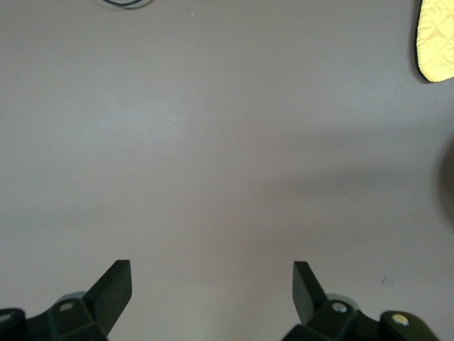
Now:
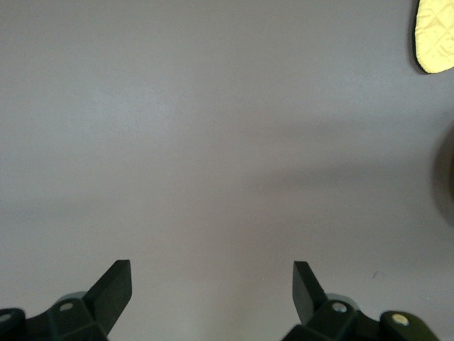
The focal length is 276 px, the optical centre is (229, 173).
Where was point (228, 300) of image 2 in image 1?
[236, 304]
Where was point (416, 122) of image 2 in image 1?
[420, 129]
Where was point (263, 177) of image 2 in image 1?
[270, 183]
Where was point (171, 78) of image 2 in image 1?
[182, 90]
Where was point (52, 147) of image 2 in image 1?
[70, 155]
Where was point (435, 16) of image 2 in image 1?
[436, 28]
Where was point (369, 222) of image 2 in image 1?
[375, 228]
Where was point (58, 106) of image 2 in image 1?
[76, 117]
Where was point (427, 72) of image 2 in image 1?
[430, 81]
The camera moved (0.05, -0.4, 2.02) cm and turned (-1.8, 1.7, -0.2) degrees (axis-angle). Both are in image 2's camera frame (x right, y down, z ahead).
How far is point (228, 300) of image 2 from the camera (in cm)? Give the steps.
Same point in image 1: (236, 304)
Lens distortion: small
Without the rotation = (236, 304) rotated by (1.8, -1.7, 0.2) degrees = (227, 294)
Parallax in y = 294 - 300 = -6 px, too small to triangulate
Estimated depth ~ 60.5 cm
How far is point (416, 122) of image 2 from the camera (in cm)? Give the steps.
Same point in image 1: (420, 129)
Lens distortion: small
Without the rotation = (420, 129) rotated by (1.8, -1.7, 0.2) degrees = (409, 122)
Parallax in x = 409 - 416 = -7 px, too small to triangulate
Estimated depth ~ 53.3 cm
